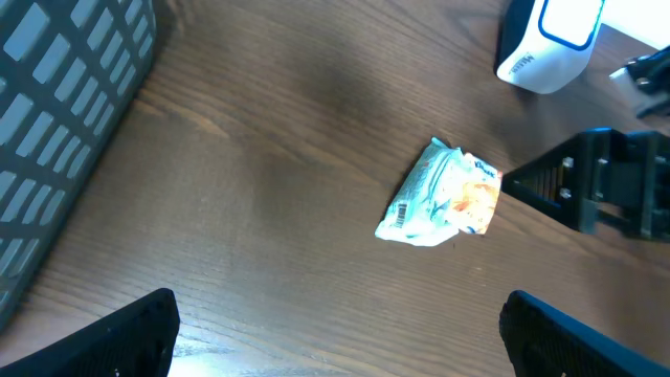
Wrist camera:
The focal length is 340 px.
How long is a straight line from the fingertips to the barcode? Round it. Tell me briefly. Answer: The barcode sits 25 cm from the gripper's fingertips.
